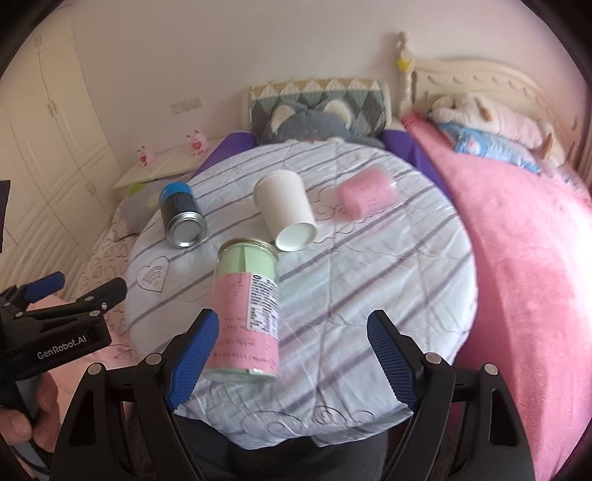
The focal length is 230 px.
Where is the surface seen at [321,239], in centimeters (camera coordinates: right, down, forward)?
(3.9, -1.8, 29.5)

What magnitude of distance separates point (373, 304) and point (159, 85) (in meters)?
1.703

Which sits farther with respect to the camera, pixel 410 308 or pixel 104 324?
pixel 410 308

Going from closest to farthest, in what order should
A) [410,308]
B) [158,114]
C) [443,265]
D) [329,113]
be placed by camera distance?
1. [410,308]
2. [443,265]
3. [329,113]
4. [158,114]

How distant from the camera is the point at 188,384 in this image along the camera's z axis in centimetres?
7.3

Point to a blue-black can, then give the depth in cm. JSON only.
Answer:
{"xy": [181, 215], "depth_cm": 28.5}

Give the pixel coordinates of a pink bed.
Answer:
(525, 266)

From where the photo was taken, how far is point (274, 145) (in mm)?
510

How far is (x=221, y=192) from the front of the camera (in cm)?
40.8

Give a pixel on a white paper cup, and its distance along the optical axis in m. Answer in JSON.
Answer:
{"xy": [287, 215], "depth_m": 0.261}

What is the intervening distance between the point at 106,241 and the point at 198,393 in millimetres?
1460

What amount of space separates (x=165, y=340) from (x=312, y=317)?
0.173 m

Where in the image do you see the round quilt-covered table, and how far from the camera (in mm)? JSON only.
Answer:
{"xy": [389, 266], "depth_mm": 249}

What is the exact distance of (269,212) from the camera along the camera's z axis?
0.913 ft

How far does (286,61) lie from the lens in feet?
2.947

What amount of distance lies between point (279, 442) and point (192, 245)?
11.56 inches

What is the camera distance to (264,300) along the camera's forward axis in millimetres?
188

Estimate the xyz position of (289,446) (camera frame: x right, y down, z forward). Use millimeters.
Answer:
(-4, 311, 273)

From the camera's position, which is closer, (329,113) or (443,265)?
(443,265)

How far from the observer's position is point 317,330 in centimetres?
21.4

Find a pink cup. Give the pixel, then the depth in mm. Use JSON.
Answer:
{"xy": [366, 194], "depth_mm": 273}

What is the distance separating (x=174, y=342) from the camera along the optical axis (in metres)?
0.083
